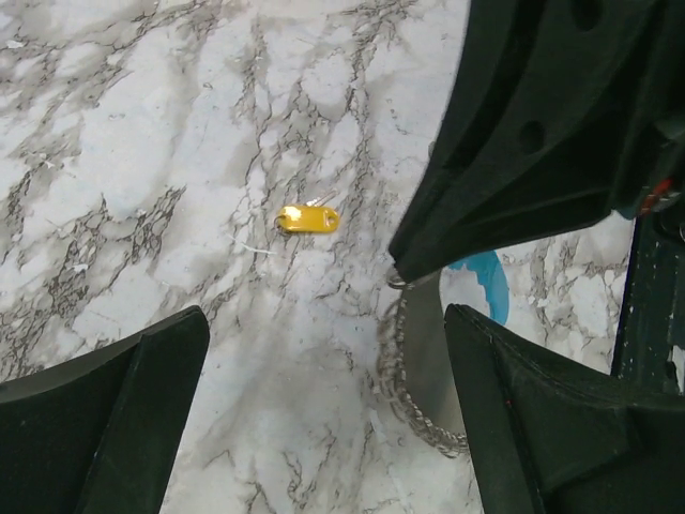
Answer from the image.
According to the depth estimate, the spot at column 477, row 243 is 163 millimeters from the camera.
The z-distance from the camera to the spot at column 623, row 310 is 373 millimeters.
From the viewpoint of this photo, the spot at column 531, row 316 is 348 millimeters away.
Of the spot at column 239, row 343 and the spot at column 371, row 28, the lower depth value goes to the spot at column 239, row 343.
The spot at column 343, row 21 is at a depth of 426 millimeters.
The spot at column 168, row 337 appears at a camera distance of 116 millimeters.
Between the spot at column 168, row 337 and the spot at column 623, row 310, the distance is 394 millimeters.
